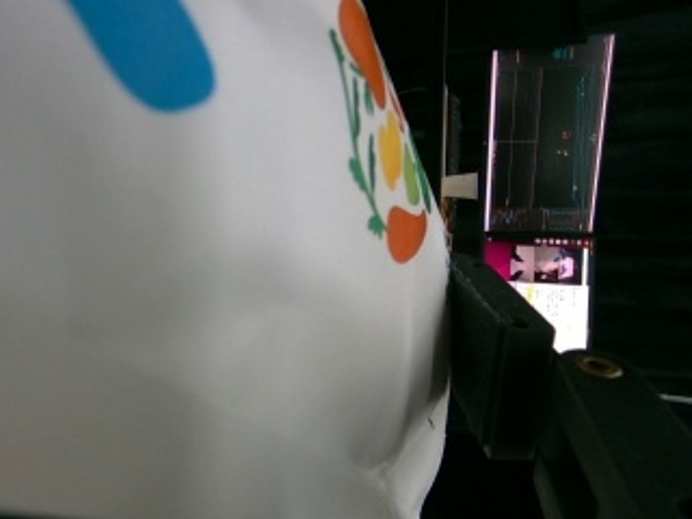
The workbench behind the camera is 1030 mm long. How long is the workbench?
1030 mm
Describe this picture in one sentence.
A white, soft-looking item printed with colourful fruit or vegetable shapes fills the left side, with black gripper parts and lit screens in a dark room on the right.
For the surface at 576,215 and the surface at 329,398, how much farther from the camera is the first in cm? Answer in JSON.
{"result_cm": 176.6}
How do the white pouch at 126,269 and the lit screen at 543,217 compare, which is closer to the camera? Answer in JSON.
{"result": "white pouch"}
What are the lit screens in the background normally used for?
Displaying information from a computer
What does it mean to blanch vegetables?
Boil them briefly, then cool them quickly
